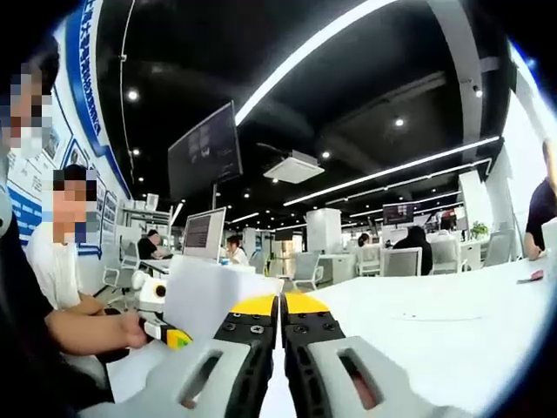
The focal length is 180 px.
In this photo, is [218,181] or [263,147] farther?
[263,147]

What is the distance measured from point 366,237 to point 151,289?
3.99m

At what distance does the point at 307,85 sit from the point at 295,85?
163mm

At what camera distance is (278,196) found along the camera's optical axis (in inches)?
220.47

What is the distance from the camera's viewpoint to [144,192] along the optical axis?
4.87 meters

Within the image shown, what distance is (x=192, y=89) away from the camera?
6.114 ft

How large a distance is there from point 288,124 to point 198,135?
2.30 meters

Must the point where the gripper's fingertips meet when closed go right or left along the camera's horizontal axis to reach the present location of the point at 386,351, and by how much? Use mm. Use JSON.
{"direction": "right", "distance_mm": 192}

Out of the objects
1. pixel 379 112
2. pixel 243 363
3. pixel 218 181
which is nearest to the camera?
pixel 243 363

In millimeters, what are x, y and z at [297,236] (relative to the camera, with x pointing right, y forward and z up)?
(566, 5643, -772)

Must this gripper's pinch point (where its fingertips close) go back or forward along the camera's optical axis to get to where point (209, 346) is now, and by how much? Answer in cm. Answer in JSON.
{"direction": "back", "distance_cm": 7.2}

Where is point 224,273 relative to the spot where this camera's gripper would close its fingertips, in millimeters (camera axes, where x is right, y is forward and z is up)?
(-83, 95, -25)

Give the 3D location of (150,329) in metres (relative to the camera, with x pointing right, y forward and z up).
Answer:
(-0.184, 0.173, -0.170)

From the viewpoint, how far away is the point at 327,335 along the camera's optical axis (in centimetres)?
6.6

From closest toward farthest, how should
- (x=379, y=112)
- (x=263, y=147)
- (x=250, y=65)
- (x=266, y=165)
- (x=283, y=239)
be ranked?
(x=250, y=65)
(x=379, y=112)
(x=263, y=147)
(x=266, y=165)
(x=283, y=239)

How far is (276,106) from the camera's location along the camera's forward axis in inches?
94.07

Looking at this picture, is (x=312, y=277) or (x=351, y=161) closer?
(x=312, y=277)

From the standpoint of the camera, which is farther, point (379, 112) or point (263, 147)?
point (263, 147)

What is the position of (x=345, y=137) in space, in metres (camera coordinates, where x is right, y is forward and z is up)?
(1.213, 3.016, 1.366)

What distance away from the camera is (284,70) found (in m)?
1.40

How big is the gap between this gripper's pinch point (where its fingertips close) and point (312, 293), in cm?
74.2

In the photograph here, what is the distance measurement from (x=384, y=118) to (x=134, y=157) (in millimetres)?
5091

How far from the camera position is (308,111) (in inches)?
97.50

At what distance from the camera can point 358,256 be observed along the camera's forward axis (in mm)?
3437

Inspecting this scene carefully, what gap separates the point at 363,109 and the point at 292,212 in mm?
3789

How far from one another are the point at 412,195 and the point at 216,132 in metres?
6.92

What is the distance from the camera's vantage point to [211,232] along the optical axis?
2.555 feet
